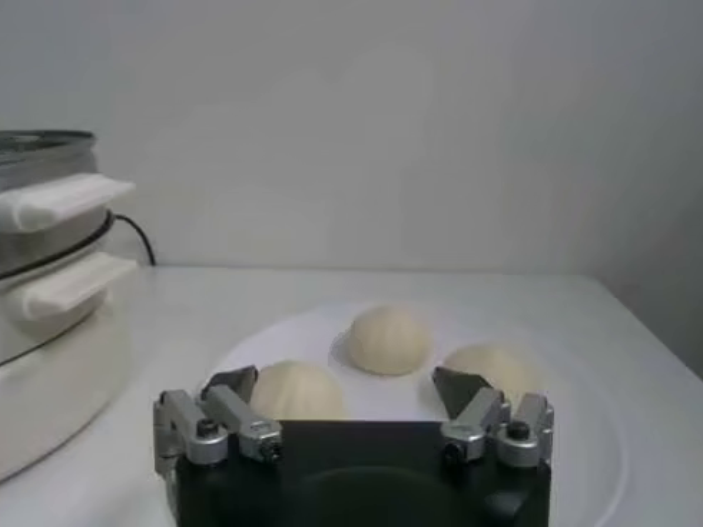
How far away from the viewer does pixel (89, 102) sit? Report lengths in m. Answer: 0.613
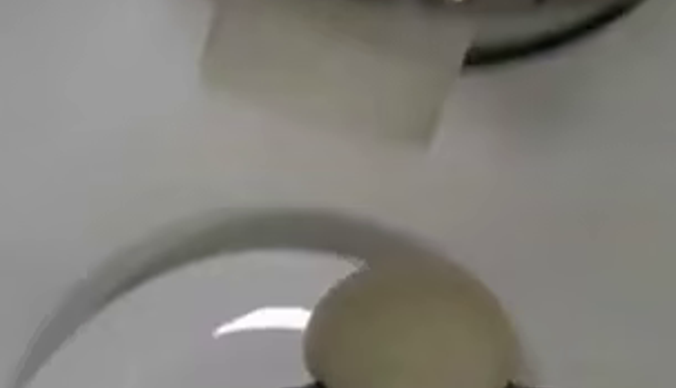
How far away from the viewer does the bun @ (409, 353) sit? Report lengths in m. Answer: 0.218
